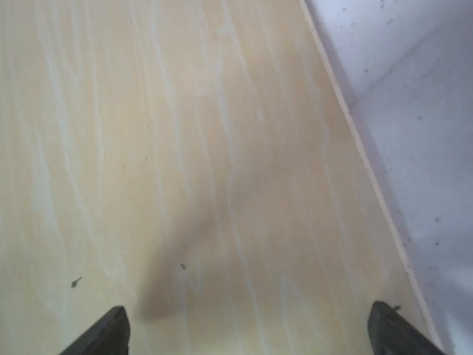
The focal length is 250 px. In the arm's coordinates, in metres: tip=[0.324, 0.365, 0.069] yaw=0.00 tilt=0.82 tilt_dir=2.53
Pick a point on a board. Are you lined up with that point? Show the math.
Board: pixel (128, 159)
Where the gripper would land if lowered vertically: (260, 309)
Offset right in the picture ~ -0.052 m
Offset up in the picture ~ 0.057 m
Picture right, in the arm's axes = (cos(yaw), sin(yaw)) = (cos(0.00), sin(0.00)) = (1.000, 0.000)
Picture up, in the arm's axes = (-sin(yaw), cos(yaw)) = (0.000, 1.000)
Move = offset right * picture right + offset up * picture up = -0.052 * (1.000, 0.000) + 0.057 * (0.000, 1.000) = (-0.052, 0.057) m
Target = tip + move = (0.324, 0.365) + (-0.052, 0.057) = (0.272, 0.422) m
Length of the move = sqrt((-0.052)**2 + 0.057**2) = 0.077 m
Lined up (within 0.02 m)? 0.077 >= 0.02, so no
